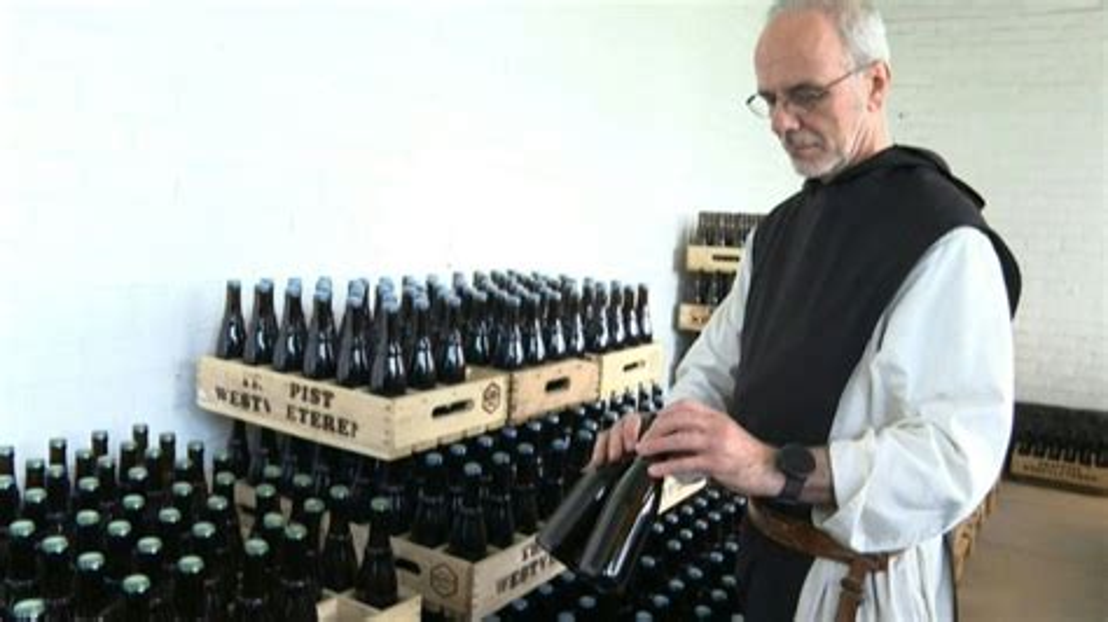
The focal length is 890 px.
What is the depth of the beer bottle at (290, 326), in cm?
226.2
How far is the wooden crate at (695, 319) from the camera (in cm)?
461.1
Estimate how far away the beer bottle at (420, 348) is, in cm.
215.6
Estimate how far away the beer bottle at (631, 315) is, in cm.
296.3
